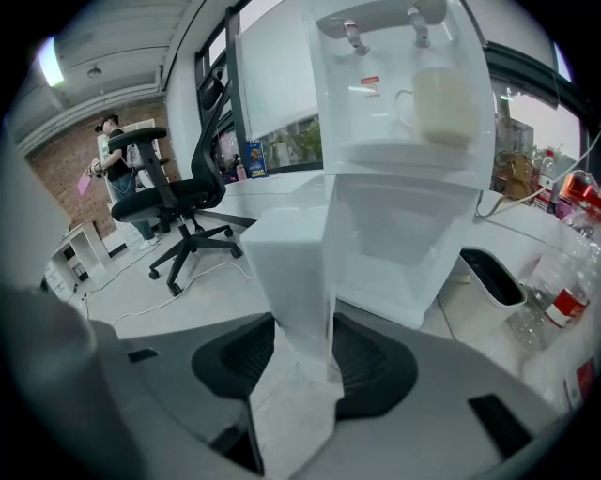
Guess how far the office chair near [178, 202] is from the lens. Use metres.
0.488 m
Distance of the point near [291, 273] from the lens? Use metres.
0.068 m
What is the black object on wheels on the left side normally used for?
Sitting on
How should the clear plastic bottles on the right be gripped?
Gently, to avoid crushing them
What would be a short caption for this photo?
Gripper in front of a white water dispenser
